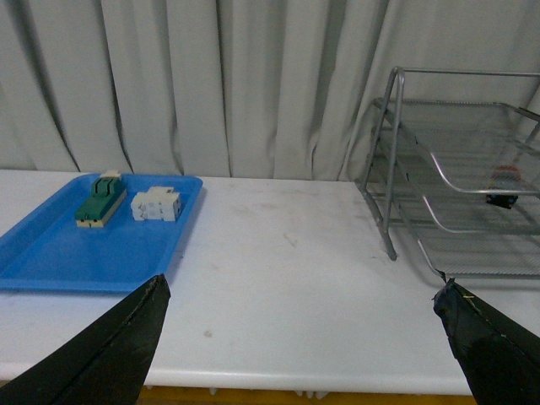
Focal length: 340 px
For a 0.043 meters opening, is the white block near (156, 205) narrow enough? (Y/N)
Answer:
N
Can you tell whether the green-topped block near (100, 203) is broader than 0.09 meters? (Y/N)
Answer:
N
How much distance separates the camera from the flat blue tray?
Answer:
roughly 0.518 meters
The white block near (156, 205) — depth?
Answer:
roughly 0.583 meters
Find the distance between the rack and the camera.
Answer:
roughly 0.527 meters
